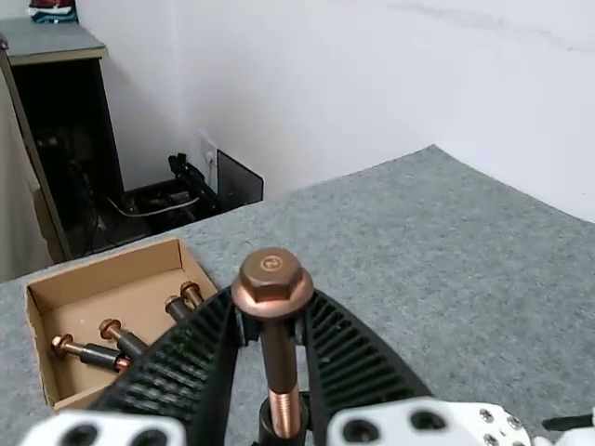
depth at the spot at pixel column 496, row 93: 610mm.
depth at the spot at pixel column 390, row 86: 764mm.
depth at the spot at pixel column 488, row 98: 623mm.
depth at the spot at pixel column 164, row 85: 1477mm.
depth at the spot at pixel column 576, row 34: 508mm.
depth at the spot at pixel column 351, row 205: 591mm.
